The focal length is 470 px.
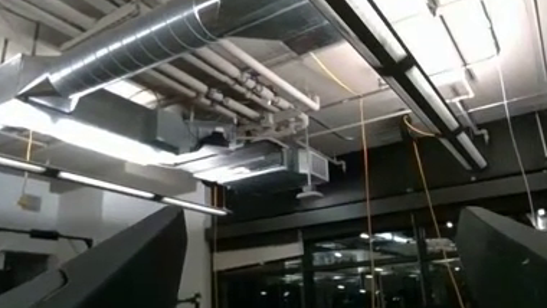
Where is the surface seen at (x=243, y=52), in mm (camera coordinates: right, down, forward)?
(-216, -753, 3457)

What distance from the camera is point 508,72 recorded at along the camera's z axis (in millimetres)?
4060

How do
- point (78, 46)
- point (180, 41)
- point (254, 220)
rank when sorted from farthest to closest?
point (254, 220) → point (78, 46) → point (180, 41)

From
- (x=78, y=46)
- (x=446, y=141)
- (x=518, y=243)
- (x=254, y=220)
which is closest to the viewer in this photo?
(x=518, y=243)

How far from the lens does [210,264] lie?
5731mm

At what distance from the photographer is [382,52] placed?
215.3 cm

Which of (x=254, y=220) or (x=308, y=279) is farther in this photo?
(x=254, y=220)

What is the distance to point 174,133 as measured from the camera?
4285mm

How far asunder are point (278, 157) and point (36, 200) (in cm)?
272.6

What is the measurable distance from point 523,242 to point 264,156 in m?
4.89

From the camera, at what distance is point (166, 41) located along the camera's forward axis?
2.68m

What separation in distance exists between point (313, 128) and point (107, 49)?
256.2 cm

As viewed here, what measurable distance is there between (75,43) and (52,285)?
344.8 centimetres

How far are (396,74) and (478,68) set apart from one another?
2.01m

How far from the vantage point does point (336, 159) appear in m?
5.48

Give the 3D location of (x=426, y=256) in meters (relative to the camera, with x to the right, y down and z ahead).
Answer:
(1.545, 1.035, 4.649)

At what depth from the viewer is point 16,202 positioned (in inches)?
200.83

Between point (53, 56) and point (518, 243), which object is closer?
point (518, 243)

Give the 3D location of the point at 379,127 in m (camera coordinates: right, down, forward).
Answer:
(1.133, -0.285, 4.951)

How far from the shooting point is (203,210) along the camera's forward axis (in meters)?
5.48

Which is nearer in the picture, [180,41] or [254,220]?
[180,41]

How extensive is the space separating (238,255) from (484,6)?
388.6 cm

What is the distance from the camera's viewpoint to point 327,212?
5277 mm
